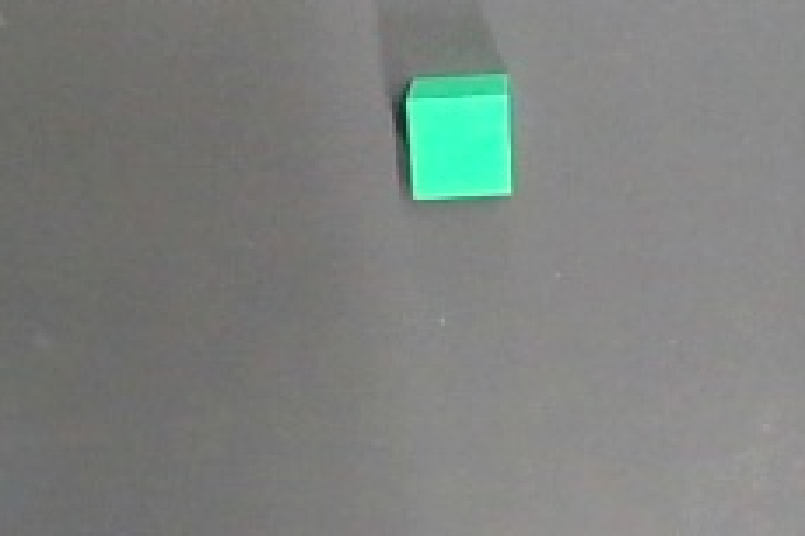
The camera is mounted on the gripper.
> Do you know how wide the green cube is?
4 centimeters.
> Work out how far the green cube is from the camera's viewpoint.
46 centimeters.
